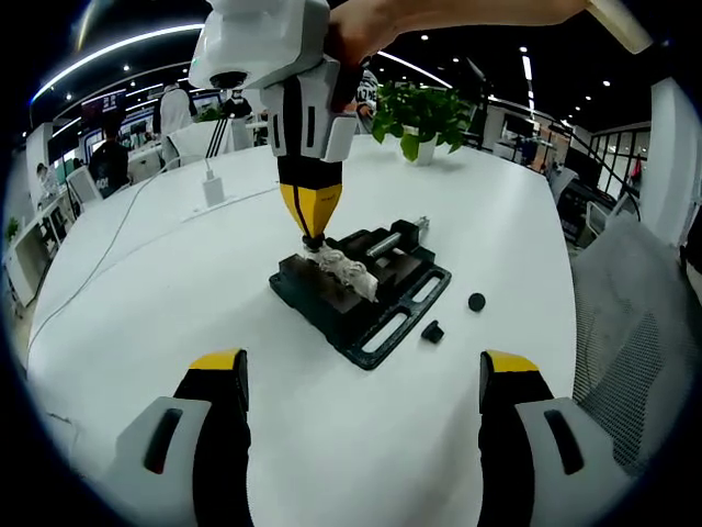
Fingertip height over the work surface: 0.047 metres
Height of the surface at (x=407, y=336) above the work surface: 0.000 metres
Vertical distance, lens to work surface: 0.162 metres
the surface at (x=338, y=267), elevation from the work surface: 0.049 metres
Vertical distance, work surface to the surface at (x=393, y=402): 0.000 metres
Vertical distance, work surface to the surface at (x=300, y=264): 0.044 metres
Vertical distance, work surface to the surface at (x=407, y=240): 0.033 metres
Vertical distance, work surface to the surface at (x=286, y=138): 0.141 metres
